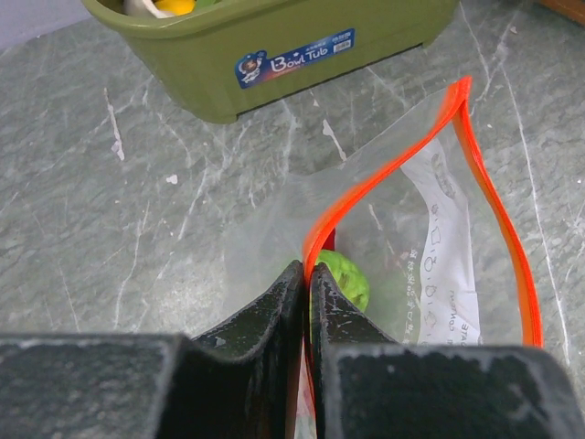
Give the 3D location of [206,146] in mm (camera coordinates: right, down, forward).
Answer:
(-95, -81, 451)

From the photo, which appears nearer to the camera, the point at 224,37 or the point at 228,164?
the point at 224,37

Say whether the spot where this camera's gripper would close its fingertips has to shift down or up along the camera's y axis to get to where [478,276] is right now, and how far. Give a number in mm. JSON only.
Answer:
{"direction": "down", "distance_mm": 37}

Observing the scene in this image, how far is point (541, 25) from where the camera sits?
0.453 metres

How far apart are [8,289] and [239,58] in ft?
1.081

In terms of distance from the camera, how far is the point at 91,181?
453 mm

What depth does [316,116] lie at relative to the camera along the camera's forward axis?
1.468 feet

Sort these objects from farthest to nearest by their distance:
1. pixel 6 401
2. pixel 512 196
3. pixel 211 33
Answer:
pixel 512 196
pixel 211 33
pixel 6 401

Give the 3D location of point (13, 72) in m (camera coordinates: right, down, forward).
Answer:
(-0.346, -0.183, 0.518)

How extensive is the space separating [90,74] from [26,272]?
0.808 ft

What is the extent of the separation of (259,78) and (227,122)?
0.083 metres

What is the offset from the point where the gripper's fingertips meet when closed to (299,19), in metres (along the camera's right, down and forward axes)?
(0.000, -0.186, 0.182)

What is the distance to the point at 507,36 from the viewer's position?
0.454m

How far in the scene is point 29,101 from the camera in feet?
1.642

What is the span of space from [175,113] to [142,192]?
0.333 feet

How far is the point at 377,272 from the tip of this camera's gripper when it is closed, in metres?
0.247

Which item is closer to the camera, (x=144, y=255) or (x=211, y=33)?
(x=211, y=33)

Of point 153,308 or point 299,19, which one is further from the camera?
point 153,308

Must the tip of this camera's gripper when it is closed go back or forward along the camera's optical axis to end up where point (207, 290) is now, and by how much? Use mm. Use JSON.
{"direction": "forward", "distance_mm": 248}

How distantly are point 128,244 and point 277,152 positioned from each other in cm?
18.4

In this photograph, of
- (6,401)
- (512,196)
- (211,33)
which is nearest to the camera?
(6,401)

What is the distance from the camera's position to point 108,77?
19.66 inches

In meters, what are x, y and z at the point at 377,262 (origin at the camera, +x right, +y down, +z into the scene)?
(0.084, 0.042, 0.385)

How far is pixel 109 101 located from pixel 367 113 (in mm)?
307

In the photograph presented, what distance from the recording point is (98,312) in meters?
0.403

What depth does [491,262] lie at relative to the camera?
1.218 ft

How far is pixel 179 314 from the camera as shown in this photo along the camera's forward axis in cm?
39.3
